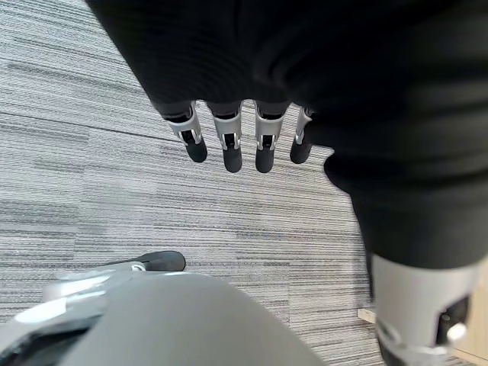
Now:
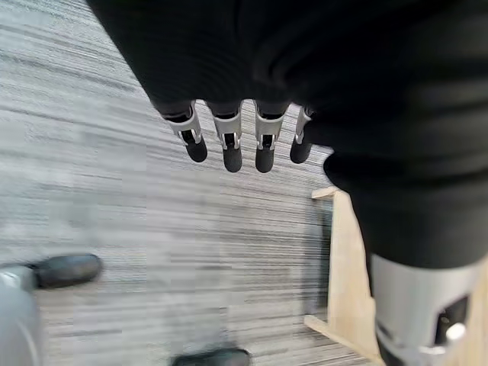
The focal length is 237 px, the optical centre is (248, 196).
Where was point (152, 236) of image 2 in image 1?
[224, 237]
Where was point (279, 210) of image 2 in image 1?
[329, 210]
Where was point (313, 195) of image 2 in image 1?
hidden
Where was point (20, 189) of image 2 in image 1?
[121, 199]
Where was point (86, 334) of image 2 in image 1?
hidden
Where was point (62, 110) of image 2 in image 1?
[149, 130]
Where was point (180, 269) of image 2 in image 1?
[248, 265]
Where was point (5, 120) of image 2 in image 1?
[105, 141]
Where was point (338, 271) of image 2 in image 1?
hidden
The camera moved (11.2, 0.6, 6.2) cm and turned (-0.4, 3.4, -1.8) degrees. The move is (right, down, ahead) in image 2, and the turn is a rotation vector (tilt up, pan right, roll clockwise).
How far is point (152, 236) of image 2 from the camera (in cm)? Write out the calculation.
In image 1: (224, 237)
Lens distortion: small
With the camera's turn undone = (224, 237) rotated by (0.4, -3.4, 1.8) degrees = (208, 235)
Shift in x = 208 − 152 = 56 px
Pixels from centre = 208 − 248 = -40 px
Depth = (focal length × move right − pixels from centre × move ahead) / shift = (237 × 11.2 − (-40) × 6.2) / 56 = (2654.4 − (-248)) / 56 = 2902.4 / 56 = 51.8 cm
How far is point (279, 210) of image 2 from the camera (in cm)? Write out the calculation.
In image 1: (329, 210)
Lens distortion: small
With the camera's turn undone = (329, 210) rotated by (0.4, -3.4, 1.8) degrees = (313, 210)
Shift in x = 313 − 279 = 34 px
Pixels from centre = 313 − 248 = 65 px
Depth = (focal length × move right − pixels from centre × move ahead) / shift = (237 × 11.2 − 65 × 6.2) / 34 = (2654.4 − 403) / 34 = 2251.4 / 34 = 66.2 cm
